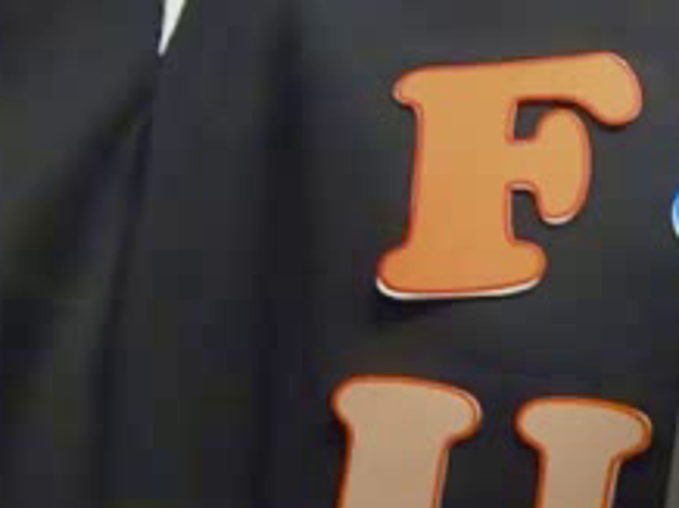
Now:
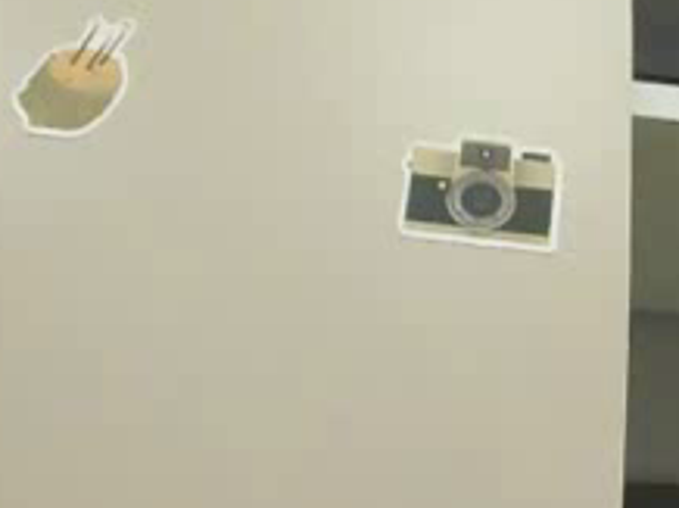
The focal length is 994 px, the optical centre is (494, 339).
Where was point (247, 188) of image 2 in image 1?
out of view
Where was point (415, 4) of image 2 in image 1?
out of view
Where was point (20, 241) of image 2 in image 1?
out of view
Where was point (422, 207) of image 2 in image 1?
out of view
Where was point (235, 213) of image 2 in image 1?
out of view
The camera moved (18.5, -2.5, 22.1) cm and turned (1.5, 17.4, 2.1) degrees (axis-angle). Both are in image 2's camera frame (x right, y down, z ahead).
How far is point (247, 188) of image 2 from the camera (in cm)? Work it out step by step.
Same point in image 1: out of view, so can't triangulate
Depth by eye: about 30.7 cm
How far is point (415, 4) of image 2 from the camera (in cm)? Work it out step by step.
Same point in image 1: out of view, so can't triangulate
Depth by eye: about 33.1 cm
